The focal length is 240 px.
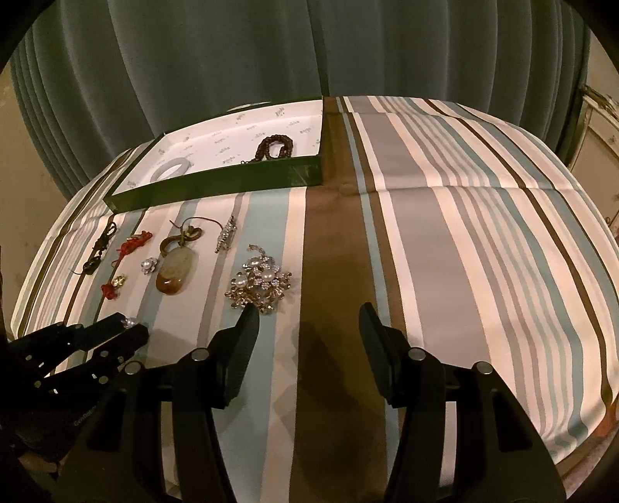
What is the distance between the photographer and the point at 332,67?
56.1cm

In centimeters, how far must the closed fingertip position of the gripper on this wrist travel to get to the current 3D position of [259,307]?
4.6

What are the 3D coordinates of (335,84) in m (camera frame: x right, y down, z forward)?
(0.080, -0.517, 0.609)

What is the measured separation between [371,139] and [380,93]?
534mm

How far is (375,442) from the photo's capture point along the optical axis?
97mm

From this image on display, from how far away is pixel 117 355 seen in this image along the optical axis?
0.112 m

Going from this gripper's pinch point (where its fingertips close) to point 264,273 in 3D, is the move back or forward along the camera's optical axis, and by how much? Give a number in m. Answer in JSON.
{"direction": "forward", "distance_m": 0.038}

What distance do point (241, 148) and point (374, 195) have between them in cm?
21.3

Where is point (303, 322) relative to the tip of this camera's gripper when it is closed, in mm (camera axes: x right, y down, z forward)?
(-5, 10, 22)

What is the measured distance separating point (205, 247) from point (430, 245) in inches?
7.63

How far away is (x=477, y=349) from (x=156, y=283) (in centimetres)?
25.5

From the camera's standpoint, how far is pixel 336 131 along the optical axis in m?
0.310

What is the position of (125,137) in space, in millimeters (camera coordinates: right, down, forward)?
(-764, -470, 682)

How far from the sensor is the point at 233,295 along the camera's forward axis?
16.3cm

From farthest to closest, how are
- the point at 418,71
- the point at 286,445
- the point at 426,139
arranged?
1. the point at 418,71
2. the point at 426,139
3. the point at 286,445

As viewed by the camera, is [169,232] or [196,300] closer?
[196,300]

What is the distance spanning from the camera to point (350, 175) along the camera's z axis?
0.237 meters

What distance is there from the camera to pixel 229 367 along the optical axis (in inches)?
2.87

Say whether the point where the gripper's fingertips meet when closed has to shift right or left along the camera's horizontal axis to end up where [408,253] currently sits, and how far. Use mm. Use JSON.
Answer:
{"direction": "right", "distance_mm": 74}

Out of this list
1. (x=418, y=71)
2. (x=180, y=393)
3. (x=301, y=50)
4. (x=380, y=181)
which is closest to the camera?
(x=180, y=393)

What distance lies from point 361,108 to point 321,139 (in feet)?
0.796

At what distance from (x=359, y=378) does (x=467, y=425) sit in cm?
8.4

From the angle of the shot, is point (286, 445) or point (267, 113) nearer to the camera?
point (286, 445)

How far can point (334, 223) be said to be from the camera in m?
0.200

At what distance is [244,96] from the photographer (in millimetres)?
636

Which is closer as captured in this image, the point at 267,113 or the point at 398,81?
the point at 267,113

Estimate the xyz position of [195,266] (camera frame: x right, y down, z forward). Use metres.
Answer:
(-0.100, 0.013, 0.193)
